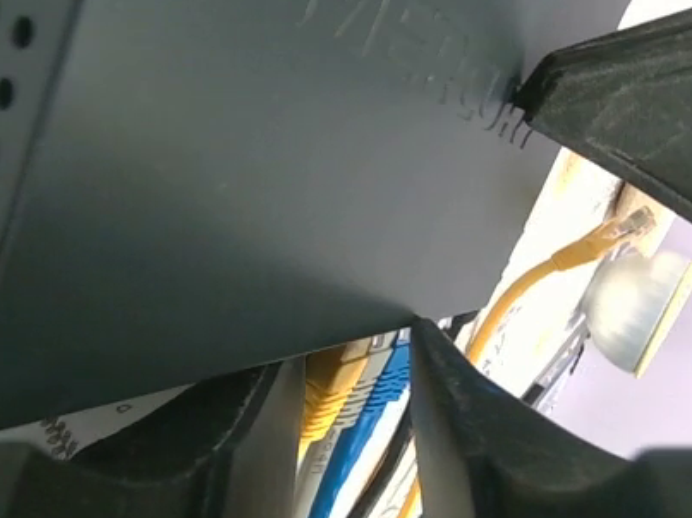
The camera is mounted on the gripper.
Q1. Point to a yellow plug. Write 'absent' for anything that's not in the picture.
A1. (x=332, y=393)

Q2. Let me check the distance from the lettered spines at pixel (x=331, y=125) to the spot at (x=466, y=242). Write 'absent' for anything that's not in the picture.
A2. absent

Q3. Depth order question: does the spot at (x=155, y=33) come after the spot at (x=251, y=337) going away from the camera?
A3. No

